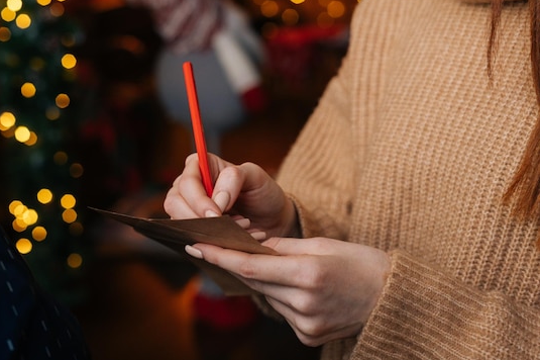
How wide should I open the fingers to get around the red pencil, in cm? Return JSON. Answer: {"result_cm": 0.7}
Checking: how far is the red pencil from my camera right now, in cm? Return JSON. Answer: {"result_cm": 97.3}
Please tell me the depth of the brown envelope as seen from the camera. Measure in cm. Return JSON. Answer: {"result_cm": 92.8}
